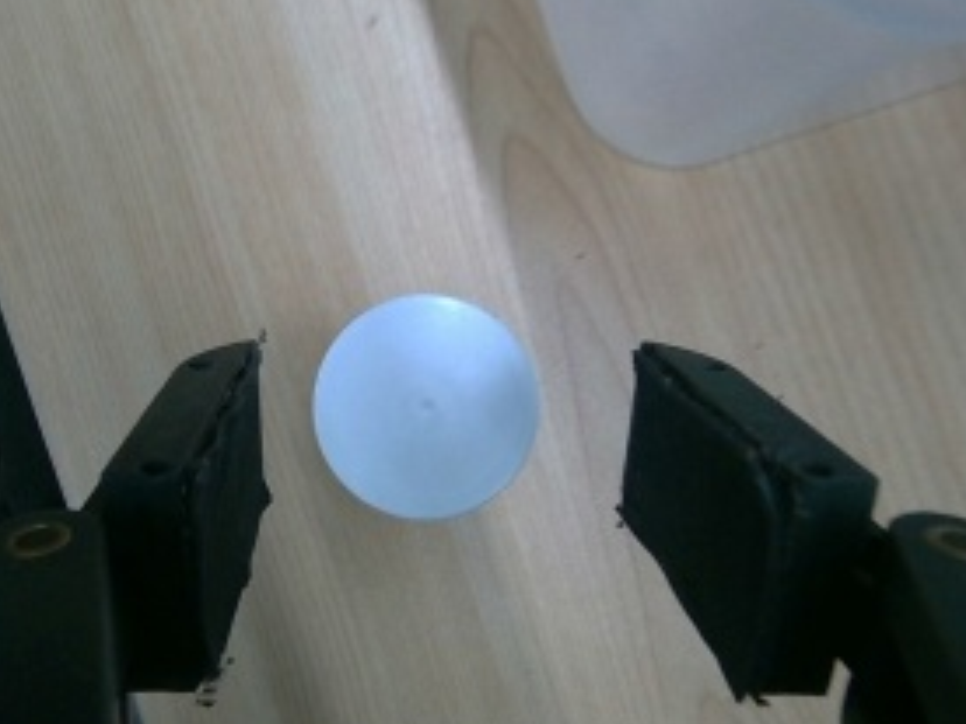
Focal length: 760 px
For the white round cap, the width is 3.9 cm.
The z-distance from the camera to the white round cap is 13.5 cm.
